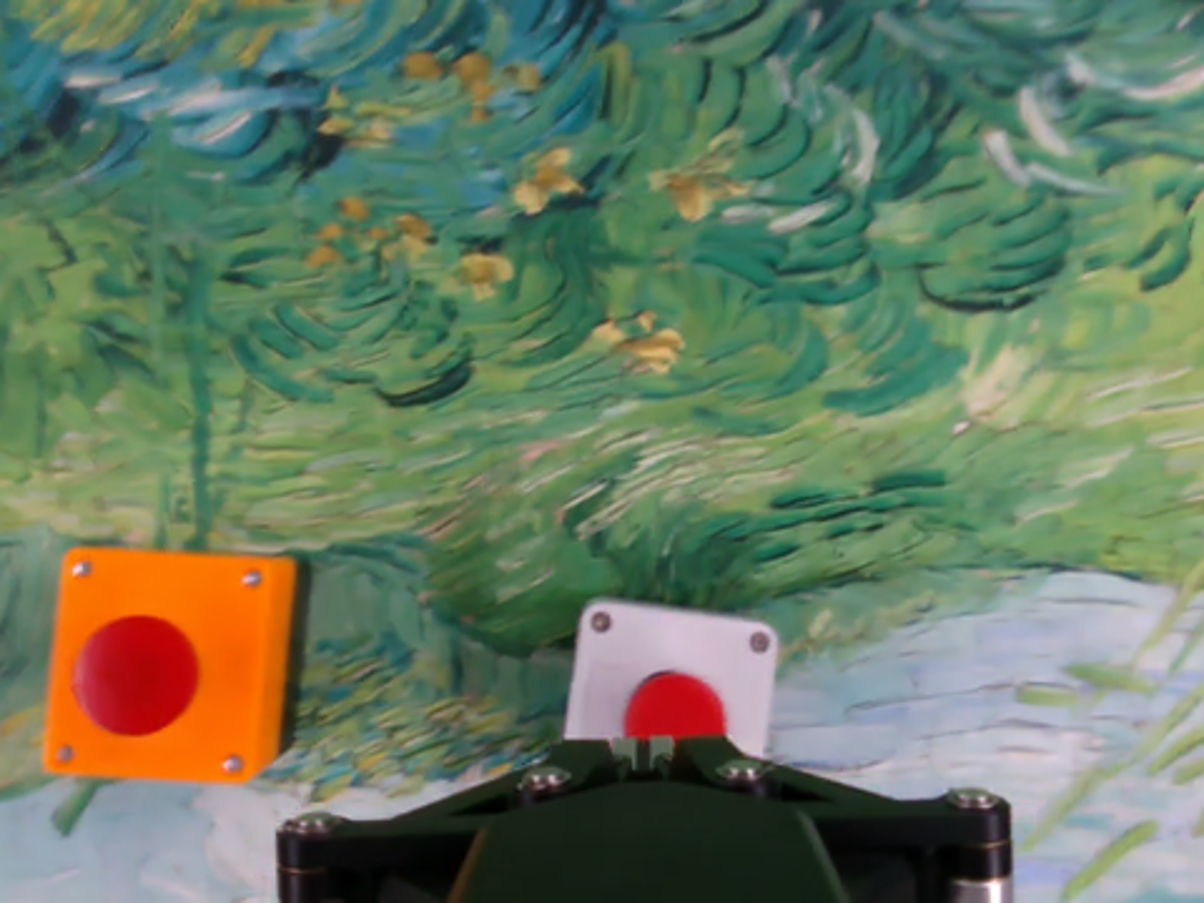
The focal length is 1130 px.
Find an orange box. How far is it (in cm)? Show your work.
Pixel: (171, 640)
Edge pixels: (164, 778), (175, 552)
Apparent size = √((175 - 164)² + (778 - 552)²) = 226 px
Actual size ≈ 7.9 cm
Distance = focal length · actual size / apparent size = 1130 · 7.9 / 226 = 39.5 cm
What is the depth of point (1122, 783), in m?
0.48
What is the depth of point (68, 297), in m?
0.47
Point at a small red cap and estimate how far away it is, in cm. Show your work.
Pixel: (678, 711)
Edge pixels: (630, 706), (721, 706)
Apparent size = 721 - 630 = 91 px
Actual size ≈ 3.0 cm
Distance = focal length · actual size / apparent size = 1130 · 3.0 / 91 = 37.3 cm
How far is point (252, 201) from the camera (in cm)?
47.4
